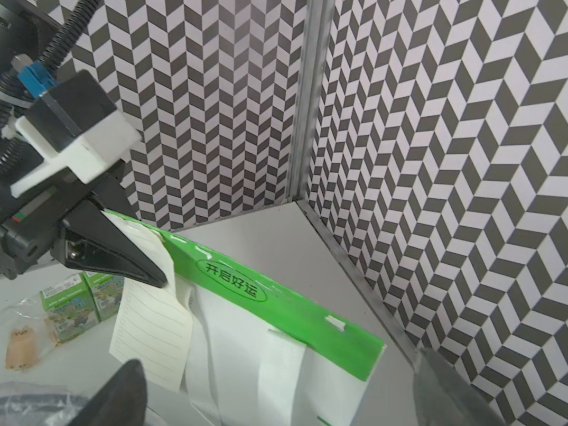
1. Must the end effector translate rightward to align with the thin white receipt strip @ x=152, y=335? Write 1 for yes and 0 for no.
0
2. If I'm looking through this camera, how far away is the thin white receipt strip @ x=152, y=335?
About 26.5 cm.
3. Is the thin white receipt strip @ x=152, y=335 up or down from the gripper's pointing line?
Down.
